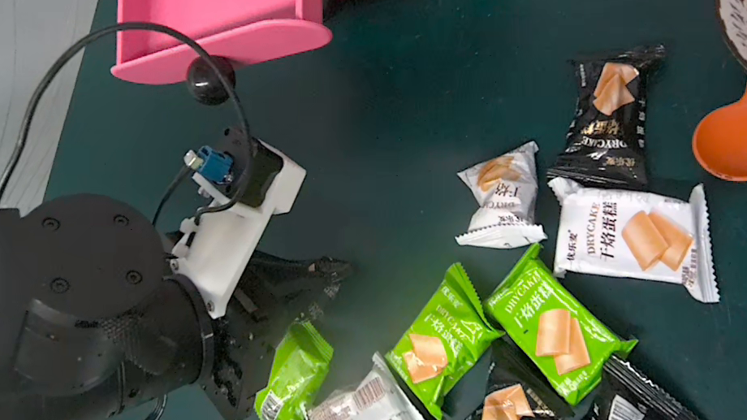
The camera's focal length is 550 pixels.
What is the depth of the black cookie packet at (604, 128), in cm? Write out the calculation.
Physical span ~ 7.6 cm
Edges: (596, 186), (615, 53)
Span in pixels = sqrt((615 - 596)**2 + (186 - 53)**2) = 134 px
Distance from the camera = focal length * physical span / span in pixels = 550 * 7.6 / 134 = 31.2 cm
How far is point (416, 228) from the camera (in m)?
0.388
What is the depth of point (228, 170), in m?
0.303
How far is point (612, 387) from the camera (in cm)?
29.1
